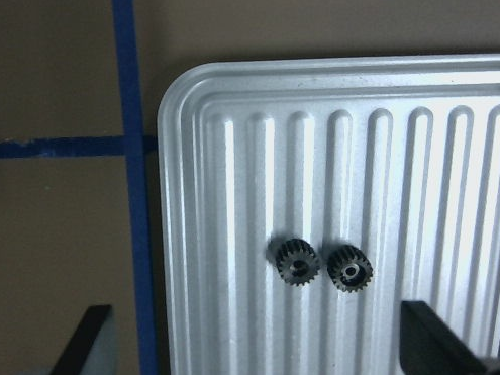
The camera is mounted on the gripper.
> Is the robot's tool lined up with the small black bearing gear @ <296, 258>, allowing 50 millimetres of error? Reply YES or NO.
YES
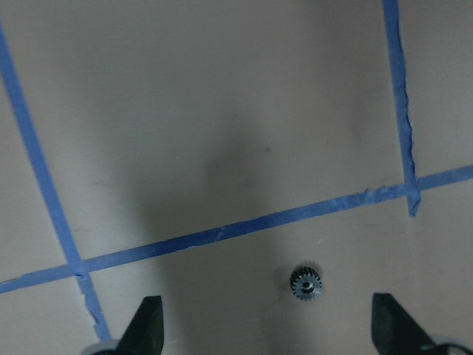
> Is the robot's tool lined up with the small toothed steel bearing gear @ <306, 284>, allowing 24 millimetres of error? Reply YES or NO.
NO
